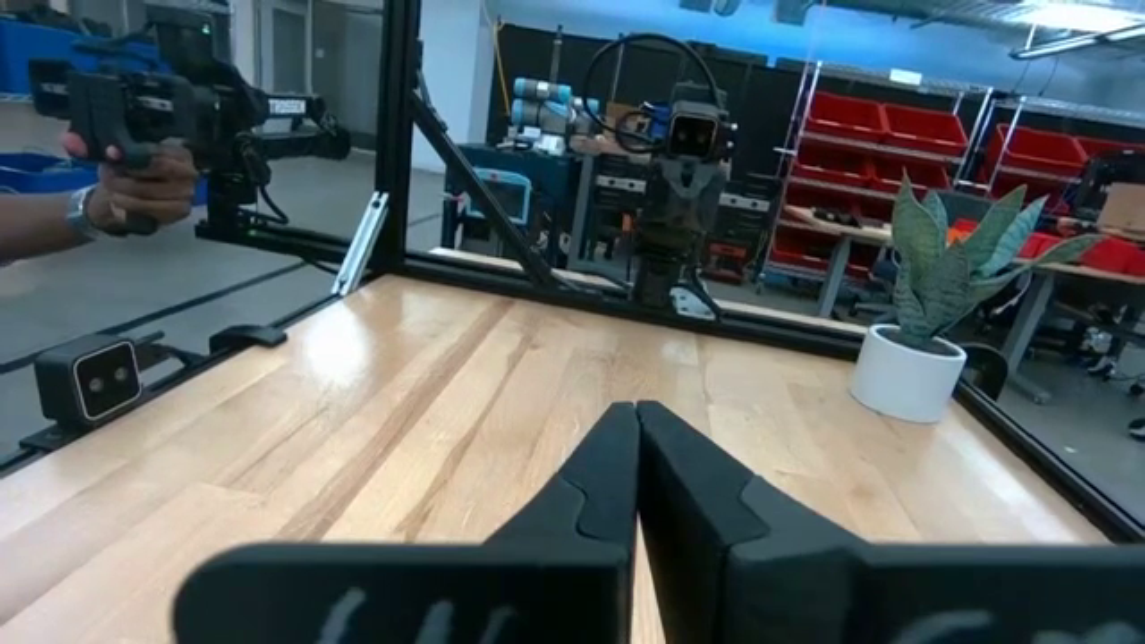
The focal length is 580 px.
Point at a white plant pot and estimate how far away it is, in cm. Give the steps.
Location: (904, 378)
Opposite edges: (892, 416), (915, 348)
Size in the image = √((915 - 892)² + (416 - 348)²) = 72 px
True size ≈ 7.2 cm
Depth = focal length × true size / size in the image = 580 × 7.2 / 72 = 58.0 cm
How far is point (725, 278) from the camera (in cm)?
388.8
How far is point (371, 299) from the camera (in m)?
0.67
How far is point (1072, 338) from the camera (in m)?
3.46
